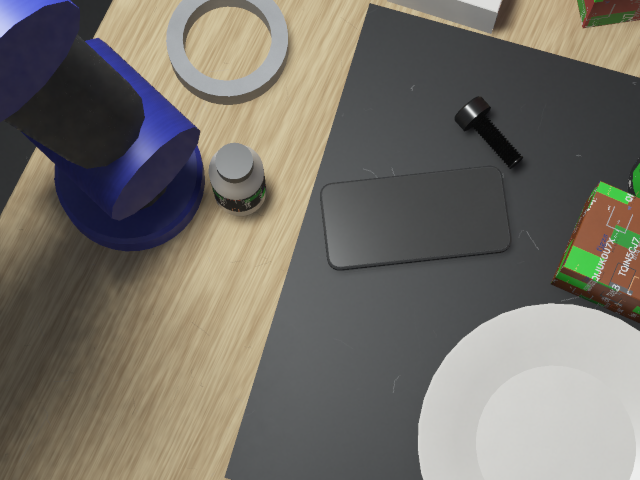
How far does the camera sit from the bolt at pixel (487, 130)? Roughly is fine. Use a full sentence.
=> Seen from the camera, the bolt at pixel (487, 130) lies at a depth of 1.3 m.
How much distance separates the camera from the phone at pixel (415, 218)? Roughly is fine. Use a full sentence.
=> The distance between the camera and the phone at pixel (415, 218) comes out to 1.3 m.
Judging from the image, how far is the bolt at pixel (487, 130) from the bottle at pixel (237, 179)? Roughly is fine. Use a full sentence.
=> A string stretched from the bolt at pixel (487, 130) to the bottle at pixel (237, 179) would measure 0.2 m.
